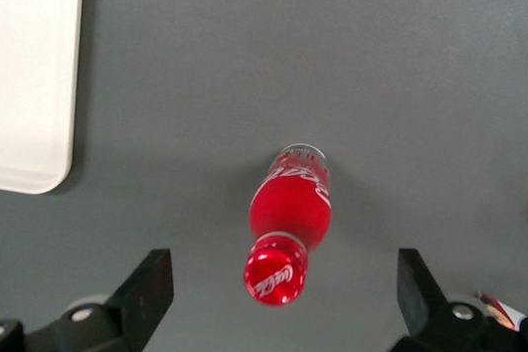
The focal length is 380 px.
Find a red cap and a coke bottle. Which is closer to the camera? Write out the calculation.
Red cap: pixel (276, 261), depth ≈ 16.6 cm
Coke bottle: pixel (290, 209), depth ≈ 21.6 cm
Compare the depths: 16.6 < 21.6
Closer: red cap
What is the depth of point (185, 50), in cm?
33.9
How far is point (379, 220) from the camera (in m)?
0.35
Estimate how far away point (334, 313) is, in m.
0.37
